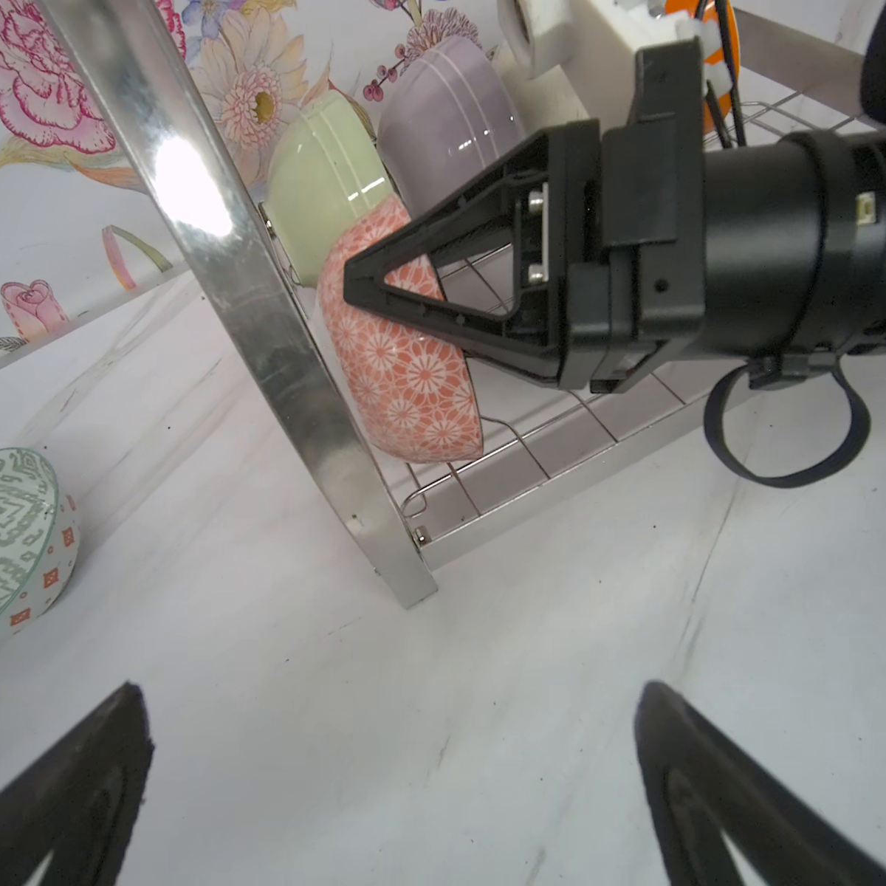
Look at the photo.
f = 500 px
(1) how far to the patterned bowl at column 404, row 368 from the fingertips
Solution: Estimated at 122 mm.
